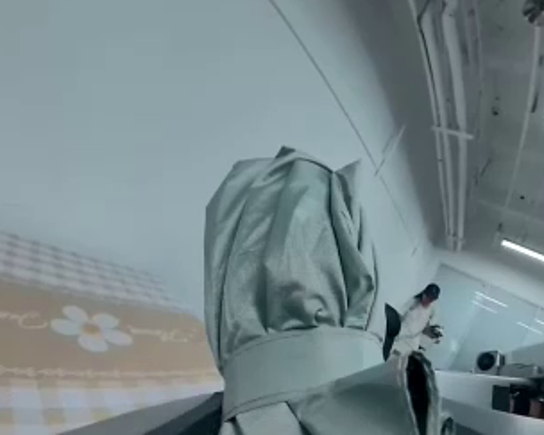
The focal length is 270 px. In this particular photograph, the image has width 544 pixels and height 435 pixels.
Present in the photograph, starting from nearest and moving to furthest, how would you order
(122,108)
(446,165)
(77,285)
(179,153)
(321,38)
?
(77,285) < (122,108) < (179,153) < (321,38) < (446,165)

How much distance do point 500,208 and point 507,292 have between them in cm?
140.1

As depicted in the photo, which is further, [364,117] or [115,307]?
[364,117]

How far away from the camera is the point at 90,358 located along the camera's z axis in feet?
1.396

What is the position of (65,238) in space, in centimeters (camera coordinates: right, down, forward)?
(-73.8, 5.5, 85.8)

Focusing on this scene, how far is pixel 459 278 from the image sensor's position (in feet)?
12.649

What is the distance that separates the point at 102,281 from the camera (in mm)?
788

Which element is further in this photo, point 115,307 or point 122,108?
point 122,108

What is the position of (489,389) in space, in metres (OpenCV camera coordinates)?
(0.149, 0.115, 0.127)

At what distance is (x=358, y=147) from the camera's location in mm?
1956

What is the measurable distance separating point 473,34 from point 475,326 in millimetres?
4032

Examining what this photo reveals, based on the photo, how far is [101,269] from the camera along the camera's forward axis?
881 millimetres

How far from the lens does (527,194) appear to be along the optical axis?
2823mm

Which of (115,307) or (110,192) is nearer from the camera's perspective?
(115,307)

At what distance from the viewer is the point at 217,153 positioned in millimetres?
1232

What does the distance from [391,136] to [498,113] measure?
139.3 centimetres

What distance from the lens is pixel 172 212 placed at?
1.158 meters

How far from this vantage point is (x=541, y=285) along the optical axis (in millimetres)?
3039

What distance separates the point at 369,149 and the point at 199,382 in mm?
1990

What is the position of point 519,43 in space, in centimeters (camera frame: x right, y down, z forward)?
(192.0, -150.9, 150.7)

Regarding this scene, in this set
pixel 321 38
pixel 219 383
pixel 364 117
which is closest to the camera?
pixel 219 383

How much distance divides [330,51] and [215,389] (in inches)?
69.15

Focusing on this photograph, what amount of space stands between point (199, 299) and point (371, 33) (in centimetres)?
203.7
